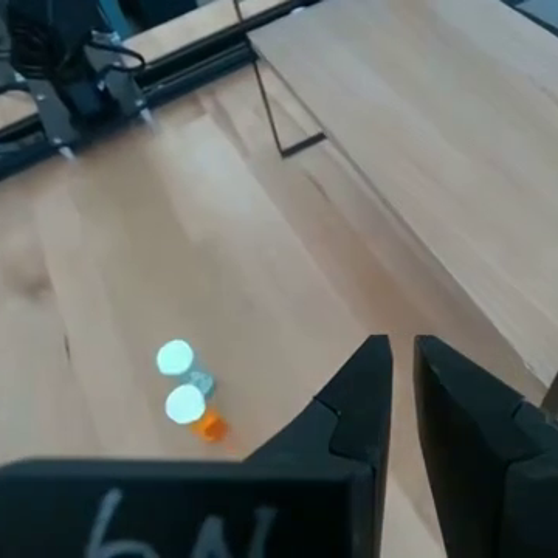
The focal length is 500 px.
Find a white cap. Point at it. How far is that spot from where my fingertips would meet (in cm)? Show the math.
Where the fingertips would meet: pixel (400, 360), depth ≈ 10.9 cm
White cap: pixel (186, 400), depth ≈ 35.2 cm
Ahead = object depth − fingertip depth = 35.2 − 10.9 = 24.3 cm
Right of the fingertips ≈ -12.8 cm
Down from the fingertips ≈ 7.0 cm
Distance = √(ahead² + right² + down²) = √(24.3² + (-12.8)² + 7.0²) = 28.3 cm
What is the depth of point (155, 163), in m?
0.59
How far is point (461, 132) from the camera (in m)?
0.34
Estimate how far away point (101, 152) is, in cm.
62.0
